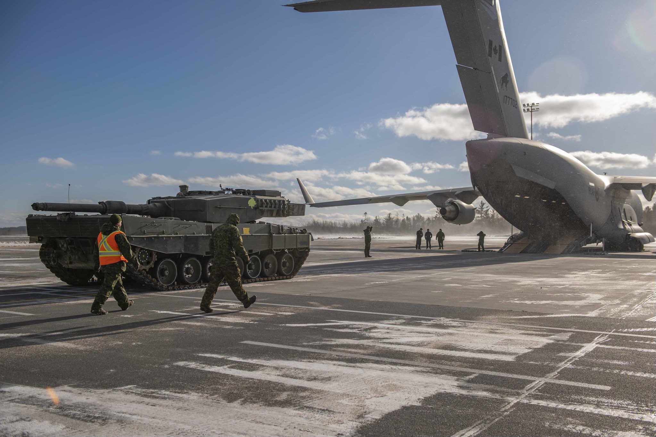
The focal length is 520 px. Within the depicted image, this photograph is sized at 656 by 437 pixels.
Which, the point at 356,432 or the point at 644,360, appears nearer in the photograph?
the point at 356,432

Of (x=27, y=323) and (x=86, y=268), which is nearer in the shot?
(x=27, y=323)

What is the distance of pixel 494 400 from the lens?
13.7ft

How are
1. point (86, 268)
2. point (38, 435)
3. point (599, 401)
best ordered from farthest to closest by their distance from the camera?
1. point (86, 268)
2. point (599, 401)
3. point (38, 435)

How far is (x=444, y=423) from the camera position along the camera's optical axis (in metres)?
3.67

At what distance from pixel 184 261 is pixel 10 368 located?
7713mm

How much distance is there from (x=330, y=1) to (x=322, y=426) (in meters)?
16.7

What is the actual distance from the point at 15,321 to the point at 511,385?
23.4 feet

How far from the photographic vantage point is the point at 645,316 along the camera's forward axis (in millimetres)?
8438

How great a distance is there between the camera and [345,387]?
177 inches

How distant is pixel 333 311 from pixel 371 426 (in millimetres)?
5254

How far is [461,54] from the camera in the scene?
21.8m

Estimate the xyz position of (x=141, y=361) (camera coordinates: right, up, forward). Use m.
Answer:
(-1.95, -1.49, 5.42)

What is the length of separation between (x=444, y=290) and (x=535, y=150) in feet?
46.0

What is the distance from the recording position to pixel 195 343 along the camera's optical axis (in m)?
6.30

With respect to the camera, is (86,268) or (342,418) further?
(86,268)

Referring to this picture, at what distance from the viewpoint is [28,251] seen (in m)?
32.0

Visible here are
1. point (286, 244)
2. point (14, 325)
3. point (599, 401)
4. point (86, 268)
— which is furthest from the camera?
point (286, 244)

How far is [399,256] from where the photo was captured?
1043 inches

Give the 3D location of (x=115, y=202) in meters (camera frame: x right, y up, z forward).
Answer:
(-5.30, 0.41, 12.99)

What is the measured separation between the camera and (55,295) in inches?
442

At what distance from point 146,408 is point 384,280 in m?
10.7

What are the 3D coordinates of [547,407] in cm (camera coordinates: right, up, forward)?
(169, -146, 400)
